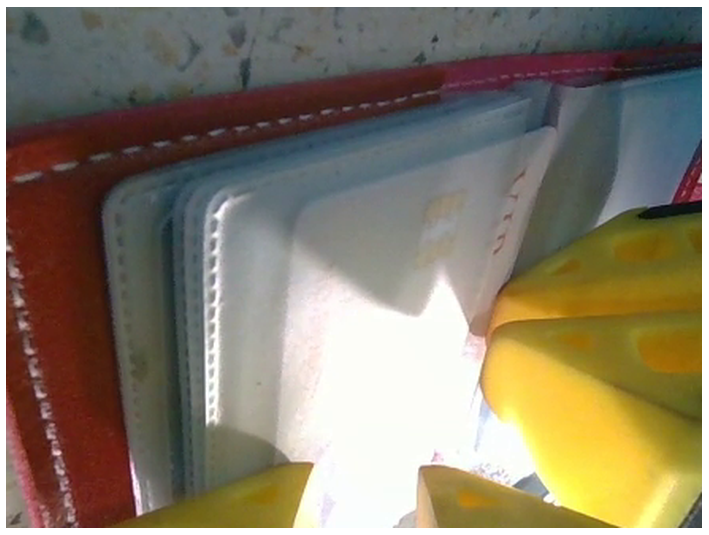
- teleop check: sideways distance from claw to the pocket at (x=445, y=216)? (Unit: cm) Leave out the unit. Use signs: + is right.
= 1.1
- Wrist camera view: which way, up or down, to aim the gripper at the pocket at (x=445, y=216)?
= up
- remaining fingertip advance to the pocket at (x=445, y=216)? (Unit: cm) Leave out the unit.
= 1.2
